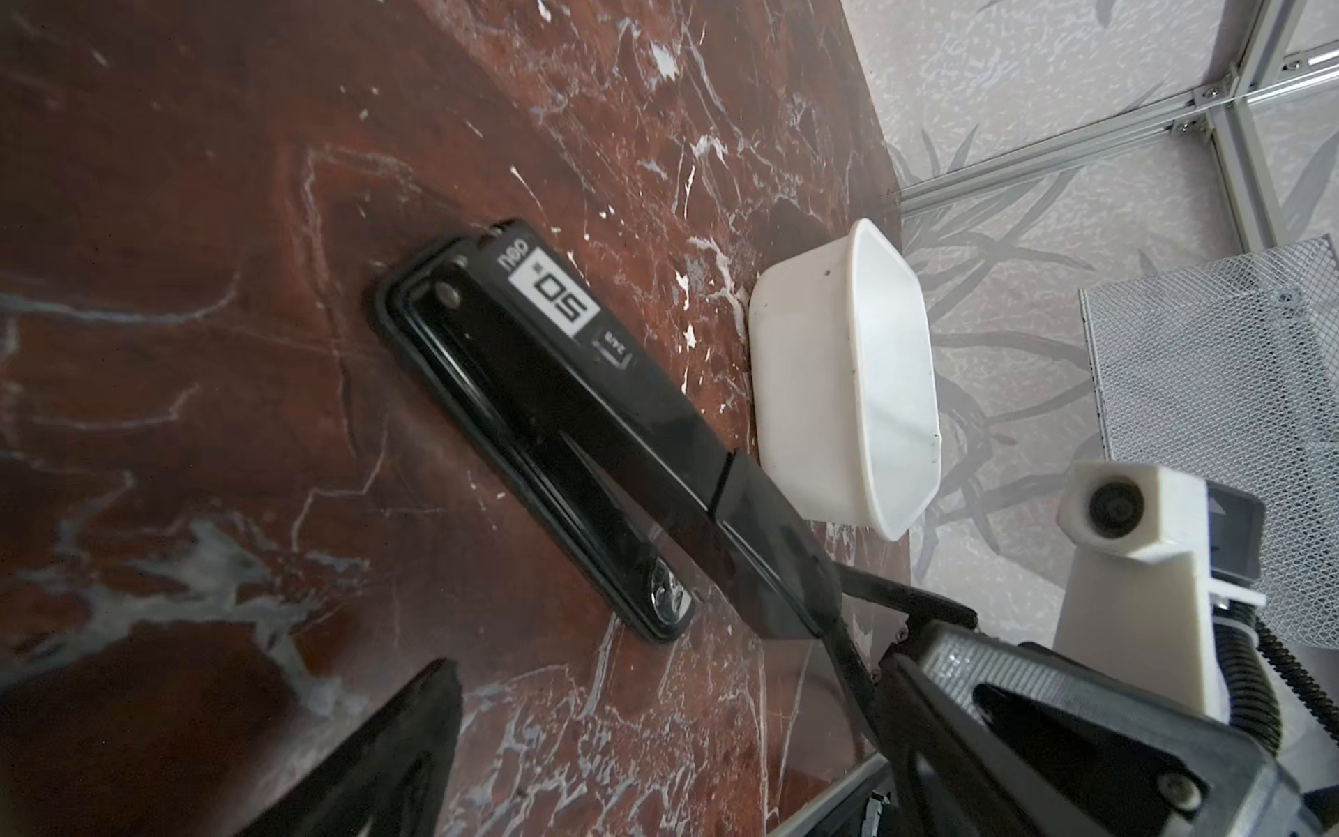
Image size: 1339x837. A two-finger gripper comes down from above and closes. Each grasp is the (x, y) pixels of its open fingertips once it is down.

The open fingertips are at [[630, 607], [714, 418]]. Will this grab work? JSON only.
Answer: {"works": true}

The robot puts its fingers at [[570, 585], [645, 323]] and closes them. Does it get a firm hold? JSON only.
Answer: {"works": true}

